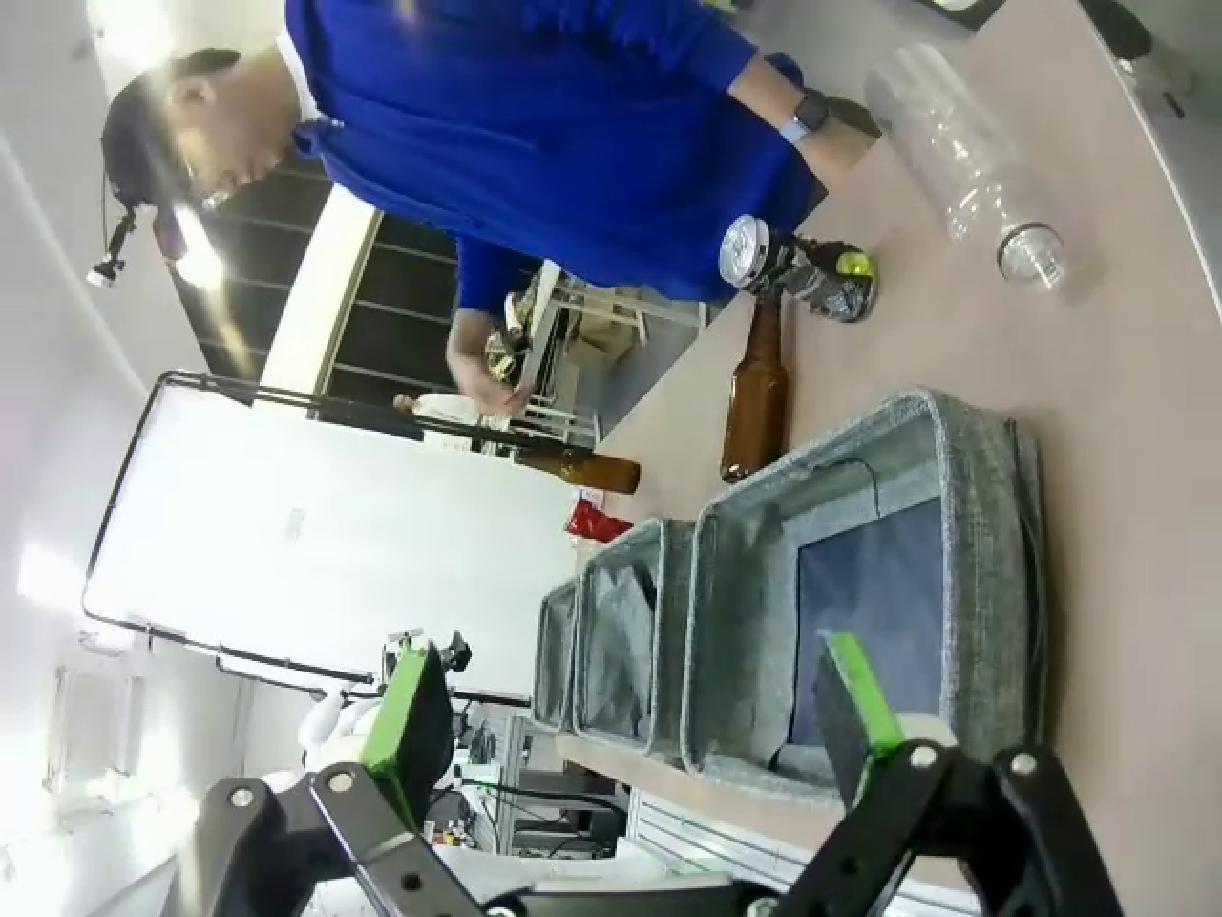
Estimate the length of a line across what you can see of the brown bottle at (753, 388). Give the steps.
Actual size ≈ 5.3 cm
Endpoints: (732, 386), (787, 393)
Size in the image = sqrt((787 - 732)^2 + (393 - 386)^2) = 55 px
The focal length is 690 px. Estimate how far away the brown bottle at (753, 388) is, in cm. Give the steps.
Distance from the camera = focal length * actual size / size in the image = 690 * 5.3 / 55 = 66.5 cm
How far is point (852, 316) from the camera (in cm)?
54.3
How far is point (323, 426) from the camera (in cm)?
230.5
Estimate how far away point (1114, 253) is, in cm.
29.8
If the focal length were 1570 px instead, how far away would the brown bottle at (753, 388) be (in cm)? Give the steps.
Distance from the camera = focal length * actual size / size in the image = 1570 * 5.3 / 55 = 151.3 cm
